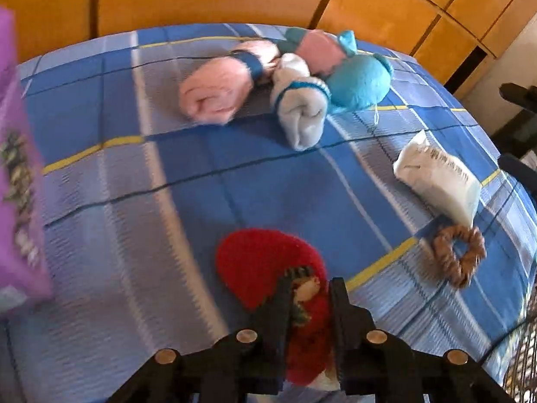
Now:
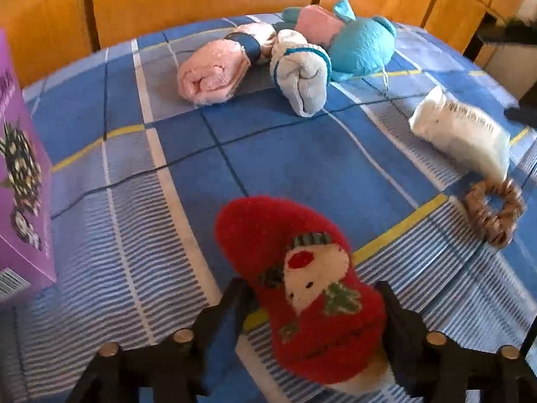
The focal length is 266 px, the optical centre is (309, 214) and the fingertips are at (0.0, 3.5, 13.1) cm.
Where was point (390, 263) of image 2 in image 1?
[364, 299]
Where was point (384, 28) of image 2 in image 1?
[383, 67]
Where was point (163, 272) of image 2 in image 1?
[164, 294]
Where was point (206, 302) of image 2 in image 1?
[208, 324]
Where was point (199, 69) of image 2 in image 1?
[204, 88]
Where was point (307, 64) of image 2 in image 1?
[311, 104]
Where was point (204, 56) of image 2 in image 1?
[211, 75]
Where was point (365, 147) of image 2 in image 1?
[350, 187]
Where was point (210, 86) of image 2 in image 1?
[213, 107]
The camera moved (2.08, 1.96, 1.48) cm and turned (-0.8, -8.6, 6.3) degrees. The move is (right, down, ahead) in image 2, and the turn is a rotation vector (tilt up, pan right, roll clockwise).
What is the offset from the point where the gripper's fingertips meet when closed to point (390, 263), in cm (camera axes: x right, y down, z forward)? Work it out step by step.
Same point in image 1: (364, 299)
Lens distortion: small
Without the rotation = (364, 299) rotated by (0.8, 8.6, -6.3) degrees = (416, 290)
Parallax in y = 290 - 263 = 27 px
Pixels from centre = 290 - 214 = 76 px
Depth = (focal length * move down - pixels from centre * move ahead) / parallax = (266 * 1.96 - 76 * 1.48) / 27 = (521.36 - 112.48) / 27 = 408.88 / 27 = 15.1 cm
Right of the camera: about 4.8 cm
Down from the camera: about 2.9 cm
From the fingertips = (right, down, depth) - fingertips = (4.8, 2.9, 15.1) - (0.0, 3.5, 13.1) = (4.8, -0.6, 2.0) cm
Between the fingers? no
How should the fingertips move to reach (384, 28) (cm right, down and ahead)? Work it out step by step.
Same point in image 1: (383, 67)
Lens distortion: too large to triangulate
Depth by eye: about 20.9 cm
Right of the camera: about 7.4 cm
Down from the camera: about -18.4 cm
From the fingertips = (right, down, depth) - fingertips = (7.4, -18.4, 20.9) - (0.0, 3.5, 13.1) = (7.4, -21.9, 7.8) cm
Between the fingers? no
